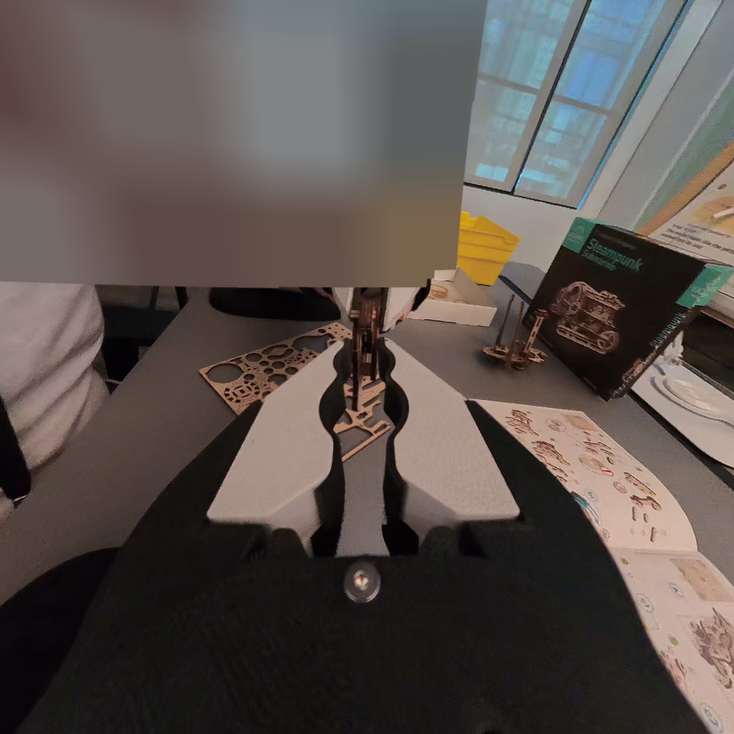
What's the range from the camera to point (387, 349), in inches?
About 4.8in.
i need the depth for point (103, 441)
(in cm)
About 22.3cm.
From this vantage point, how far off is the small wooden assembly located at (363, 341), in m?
About 0.140m.
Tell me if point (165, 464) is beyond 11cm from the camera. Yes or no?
Yes.
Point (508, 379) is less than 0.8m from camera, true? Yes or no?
Yes.
